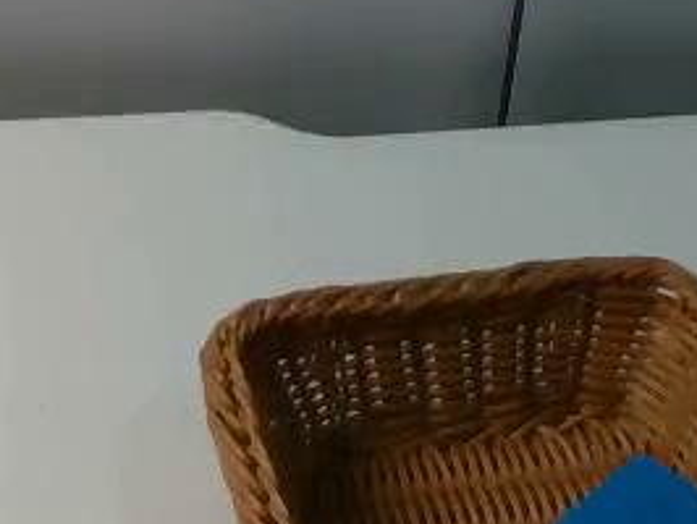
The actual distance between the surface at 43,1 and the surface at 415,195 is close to eight inches.
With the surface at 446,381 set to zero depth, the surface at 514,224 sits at five inches.
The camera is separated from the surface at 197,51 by thirty-three inches.
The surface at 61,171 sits thirty inches from the camera.
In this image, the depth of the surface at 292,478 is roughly twenty-three inches.
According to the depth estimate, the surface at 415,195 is thirty inches from the camera.
